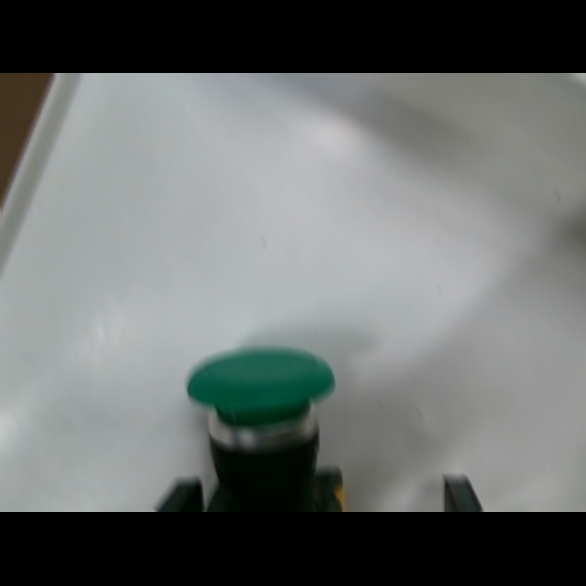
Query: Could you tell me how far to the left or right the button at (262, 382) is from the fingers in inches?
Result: left: 0.6 inches
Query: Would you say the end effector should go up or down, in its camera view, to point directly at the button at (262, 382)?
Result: up
